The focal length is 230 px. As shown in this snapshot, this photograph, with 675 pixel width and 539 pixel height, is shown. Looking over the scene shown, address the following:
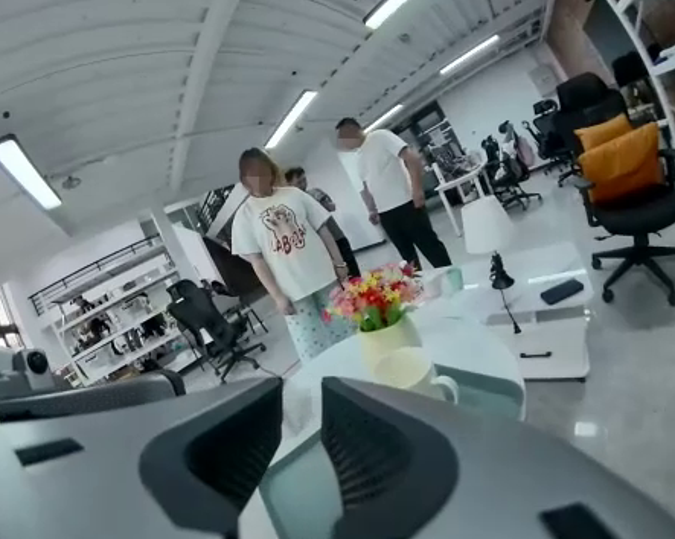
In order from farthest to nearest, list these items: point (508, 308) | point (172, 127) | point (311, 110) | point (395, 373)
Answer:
point (311, 110) → point (172, 127) → point (508, 308) → point (395, 373)

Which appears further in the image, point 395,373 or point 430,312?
point 430,312

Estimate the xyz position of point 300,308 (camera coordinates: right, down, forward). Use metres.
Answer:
(-0.187, 0.204, 1.179)

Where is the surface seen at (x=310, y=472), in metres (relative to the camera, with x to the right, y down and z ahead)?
(-0.028, 0.300, 0.274)

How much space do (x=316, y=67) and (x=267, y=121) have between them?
1118 millimetres

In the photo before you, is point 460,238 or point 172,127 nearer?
point 172,127

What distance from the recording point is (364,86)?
3436mm

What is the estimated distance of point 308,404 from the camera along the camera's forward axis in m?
0.439

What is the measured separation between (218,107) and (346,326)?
9.373 ft

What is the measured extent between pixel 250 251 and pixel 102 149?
240.6 cm

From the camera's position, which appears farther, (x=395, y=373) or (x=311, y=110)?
(x=311, y=110)

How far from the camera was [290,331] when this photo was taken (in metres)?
1.227

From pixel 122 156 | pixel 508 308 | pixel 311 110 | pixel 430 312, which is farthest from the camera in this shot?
pixel 311 110

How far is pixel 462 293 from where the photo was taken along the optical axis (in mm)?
1039

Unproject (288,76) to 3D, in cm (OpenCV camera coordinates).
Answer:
(-52.5, -245.1, 234.5)

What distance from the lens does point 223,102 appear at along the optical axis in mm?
2155

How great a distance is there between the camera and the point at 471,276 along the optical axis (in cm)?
112.5

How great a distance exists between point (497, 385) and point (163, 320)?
3880mm

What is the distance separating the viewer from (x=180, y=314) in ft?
6.004

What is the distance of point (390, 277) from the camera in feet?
1.435

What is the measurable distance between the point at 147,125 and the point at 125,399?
2.995 meters

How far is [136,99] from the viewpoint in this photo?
52.02 inches

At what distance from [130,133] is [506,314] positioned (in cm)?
335.8
